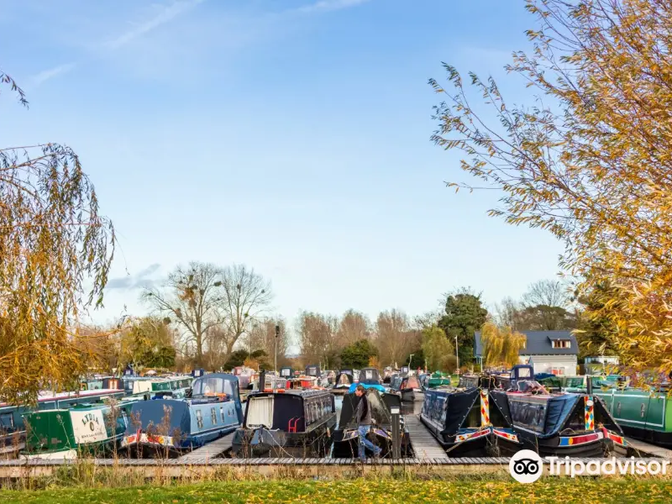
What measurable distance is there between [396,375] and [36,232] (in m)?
43.1

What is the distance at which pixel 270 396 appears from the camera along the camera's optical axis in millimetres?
20740

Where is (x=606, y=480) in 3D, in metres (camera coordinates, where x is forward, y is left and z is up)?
(13.46, -5.25, -4.42)

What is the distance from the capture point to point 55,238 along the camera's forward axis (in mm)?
8274

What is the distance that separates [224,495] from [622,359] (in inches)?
265

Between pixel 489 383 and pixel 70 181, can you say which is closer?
pixel 70 181

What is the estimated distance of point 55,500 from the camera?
11.1 meters

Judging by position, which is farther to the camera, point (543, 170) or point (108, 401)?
point (108, 401)

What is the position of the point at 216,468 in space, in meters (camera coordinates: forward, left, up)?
(14.50, 2.53, -4.58)

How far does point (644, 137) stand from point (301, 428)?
611 inches

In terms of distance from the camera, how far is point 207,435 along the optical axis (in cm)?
2211

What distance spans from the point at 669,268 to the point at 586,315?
5.96ft

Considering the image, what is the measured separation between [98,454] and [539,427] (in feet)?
41.1

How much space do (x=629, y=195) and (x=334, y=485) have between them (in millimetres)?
7803

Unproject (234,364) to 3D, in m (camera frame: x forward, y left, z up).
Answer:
(66.85, 9.88, -10.93)

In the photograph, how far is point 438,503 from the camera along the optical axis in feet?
34.6

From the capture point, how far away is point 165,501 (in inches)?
425

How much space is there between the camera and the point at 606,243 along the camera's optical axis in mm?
7587

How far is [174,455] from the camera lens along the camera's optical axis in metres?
19.1

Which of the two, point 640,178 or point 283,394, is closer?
point 640,178

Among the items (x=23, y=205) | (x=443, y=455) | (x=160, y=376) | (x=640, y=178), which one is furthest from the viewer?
(x=160, y=376)

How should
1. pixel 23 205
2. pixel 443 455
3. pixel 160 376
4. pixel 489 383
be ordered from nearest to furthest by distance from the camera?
pixel 23 205 → pixel 443 455 → pixel 489 383 → pixel 160 376

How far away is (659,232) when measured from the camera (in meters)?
6.91
